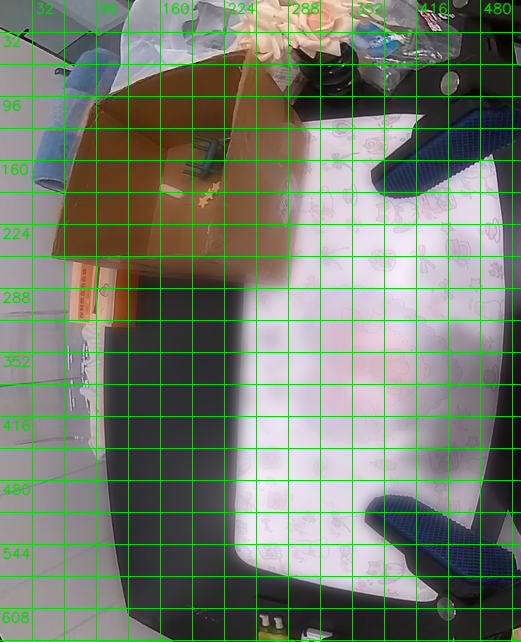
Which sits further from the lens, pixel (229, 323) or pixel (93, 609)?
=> pixel (93, 609)
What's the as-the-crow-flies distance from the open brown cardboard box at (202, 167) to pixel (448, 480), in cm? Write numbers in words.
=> sixty-one centimetres
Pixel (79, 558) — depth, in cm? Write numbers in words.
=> one hundred twenty-six centimetres
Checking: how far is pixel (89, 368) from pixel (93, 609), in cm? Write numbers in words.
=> one hundred thirty-three centimetres
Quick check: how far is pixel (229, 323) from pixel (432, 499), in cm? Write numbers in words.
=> forty-two centimetres
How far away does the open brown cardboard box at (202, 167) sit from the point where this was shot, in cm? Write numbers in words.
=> fifty-four centimetres
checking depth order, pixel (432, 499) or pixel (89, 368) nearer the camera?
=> pixel (432, 499)
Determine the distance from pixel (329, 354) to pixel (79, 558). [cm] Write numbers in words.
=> one hundred sixty-one centimetres
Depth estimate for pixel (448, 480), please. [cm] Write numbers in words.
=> forty-three centimetres
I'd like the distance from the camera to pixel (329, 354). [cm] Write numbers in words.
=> fifty-one centimetres
